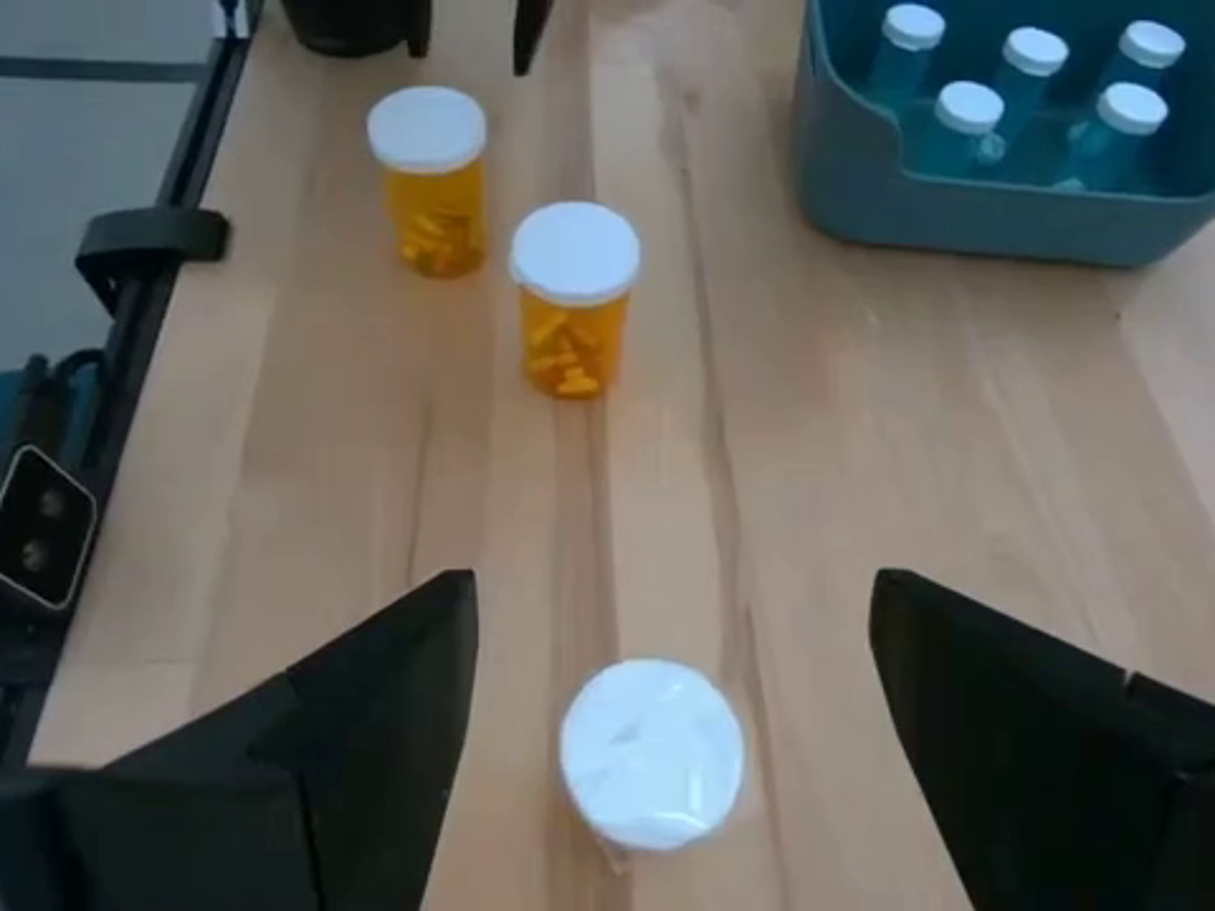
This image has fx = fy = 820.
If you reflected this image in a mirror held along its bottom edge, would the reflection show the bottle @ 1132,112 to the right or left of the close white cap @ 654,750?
right
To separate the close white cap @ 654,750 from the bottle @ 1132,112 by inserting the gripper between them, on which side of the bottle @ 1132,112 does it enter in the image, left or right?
left
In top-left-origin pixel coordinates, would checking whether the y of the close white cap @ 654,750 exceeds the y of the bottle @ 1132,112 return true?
yes
